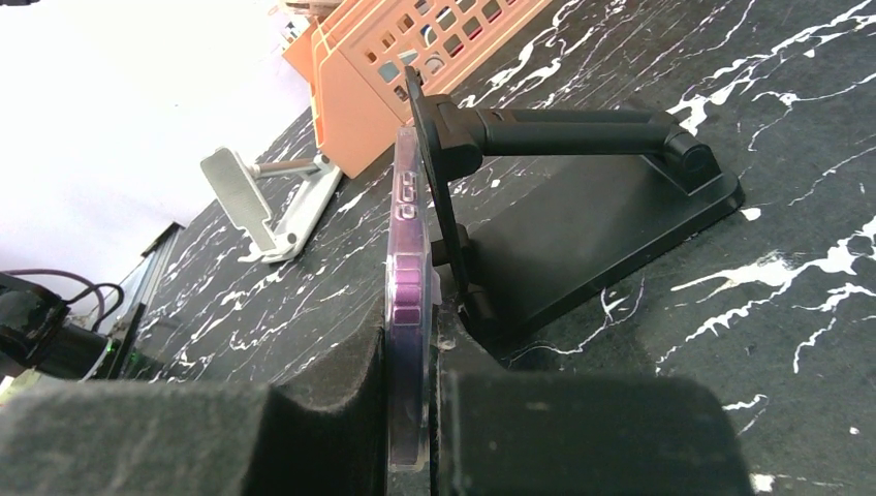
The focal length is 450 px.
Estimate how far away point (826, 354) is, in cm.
12.3
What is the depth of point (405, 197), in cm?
13.6
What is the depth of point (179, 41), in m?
0.63
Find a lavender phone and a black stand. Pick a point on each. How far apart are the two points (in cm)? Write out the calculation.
Lavender phone: pixel (409, 253), depth ~ 11.0 cm
Black stand: pixel (619, 209), depth ~ 18.8 cm
Difference across the image ~ 8.5 cm
Depth difference = 18.8 - 11.0 = 7.8 cm
Straight-line distance = sqrt(difference across the image**2 + depth difference**2) = sqrt(8.5**2 + 7.8**2) = 11.5 cm
